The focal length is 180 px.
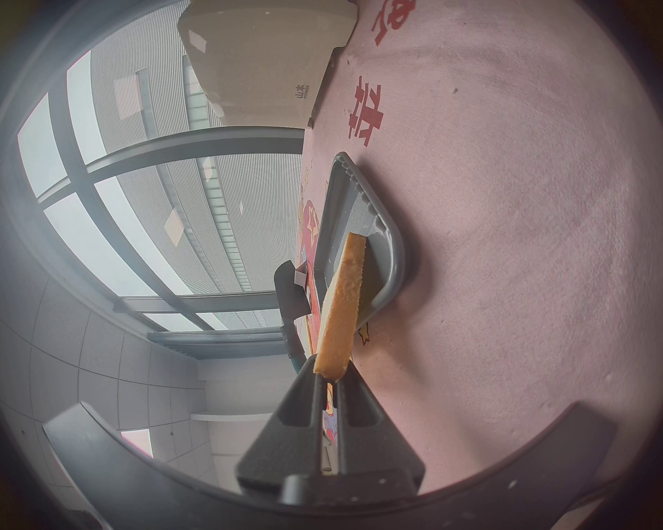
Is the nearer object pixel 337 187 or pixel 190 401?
pixel 337 187

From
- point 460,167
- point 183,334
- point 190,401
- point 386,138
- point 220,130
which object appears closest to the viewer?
point 460,167

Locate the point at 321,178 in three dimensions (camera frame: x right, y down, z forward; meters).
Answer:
(-0.013, -0.114, 0.224)

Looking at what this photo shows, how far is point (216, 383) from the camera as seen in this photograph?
278.5 cm

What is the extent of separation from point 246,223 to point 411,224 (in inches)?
40.42

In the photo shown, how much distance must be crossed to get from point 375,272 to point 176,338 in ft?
9.444

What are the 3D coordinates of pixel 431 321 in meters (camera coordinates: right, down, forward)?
(0.038, 0.022, 0.061)

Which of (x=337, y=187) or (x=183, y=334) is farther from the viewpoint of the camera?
(x=183, y=334)

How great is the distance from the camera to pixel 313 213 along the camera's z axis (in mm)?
284

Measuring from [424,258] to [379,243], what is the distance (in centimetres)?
3.3

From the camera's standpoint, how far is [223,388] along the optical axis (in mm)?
2776

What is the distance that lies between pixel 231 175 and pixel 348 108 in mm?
792

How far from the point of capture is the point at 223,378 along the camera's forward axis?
112.94 inches

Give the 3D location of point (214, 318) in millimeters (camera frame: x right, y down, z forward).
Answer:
(-1555, 719, 2075)

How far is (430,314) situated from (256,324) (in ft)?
8.430

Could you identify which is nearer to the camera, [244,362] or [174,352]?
[174,352]

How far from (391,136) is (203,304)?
6.701 ft

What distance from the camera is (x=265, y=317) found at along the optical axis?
226.9 centimetres

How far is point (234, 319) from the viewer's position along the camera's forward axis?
2.169 meters

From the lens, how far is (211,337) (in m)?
1.957

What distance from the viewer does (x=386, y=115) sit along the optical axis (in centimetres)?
7.4

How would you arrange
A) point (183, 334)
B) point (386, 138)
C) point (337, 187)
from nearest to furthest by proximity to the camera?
point (386, 138) < point (337, 187) < point (183, 334)

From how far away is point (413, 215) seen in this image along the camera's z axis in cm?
6.8
